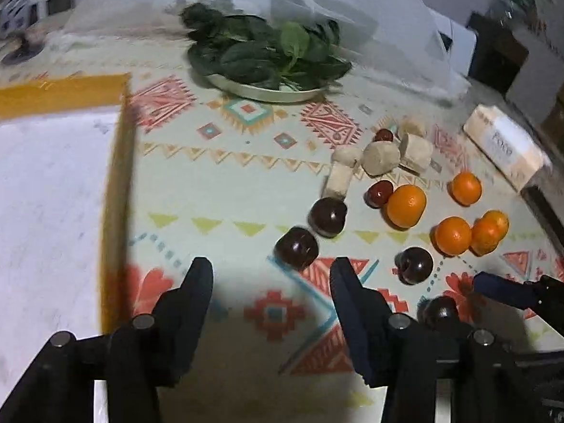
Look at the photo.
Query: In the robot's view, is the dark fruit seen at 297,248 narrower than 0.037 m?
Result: yes
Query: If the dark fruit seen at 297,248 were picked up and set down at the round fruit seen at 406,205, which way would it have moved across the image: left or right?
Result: right
